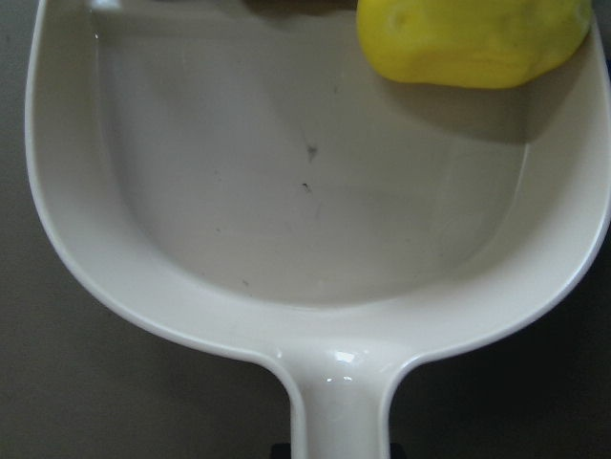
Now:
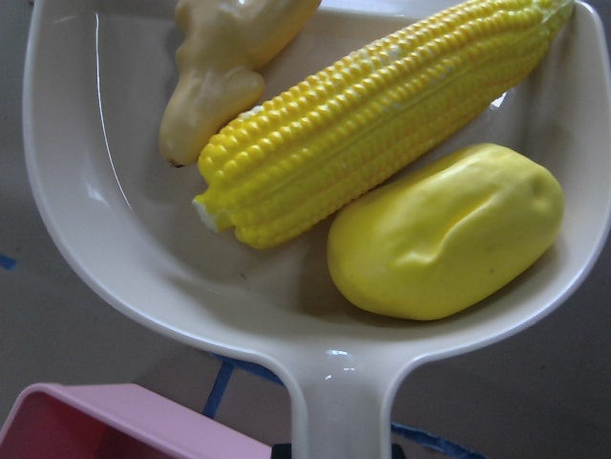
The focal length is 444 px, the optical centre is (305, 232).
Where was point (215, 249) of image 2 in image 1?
out of view
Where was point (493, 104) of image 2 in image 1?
out of view
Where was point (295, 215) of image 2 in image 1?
out of view
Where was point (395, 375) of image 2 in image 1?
moved
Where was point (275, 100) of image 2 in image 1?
out of view
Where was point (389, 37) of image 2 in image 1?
out of view
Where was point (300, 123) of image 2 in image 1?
out of view
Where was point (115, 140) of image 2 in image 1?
out of view
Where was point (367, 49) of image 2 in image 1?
out of view
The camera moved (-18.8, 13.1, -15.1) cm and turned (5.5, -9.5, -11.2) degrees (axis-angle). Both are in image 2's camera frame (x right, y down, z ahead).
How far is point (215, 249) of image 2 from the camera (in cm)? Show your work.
Match in image 1: out of view, so can't triangulate
Depth by eye ≈ 19.6 cm
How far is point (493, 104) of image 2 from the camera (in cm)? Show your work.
Match in image 1: out of view, so can't triangulate
Depth by eye ≈ 20.8 cm
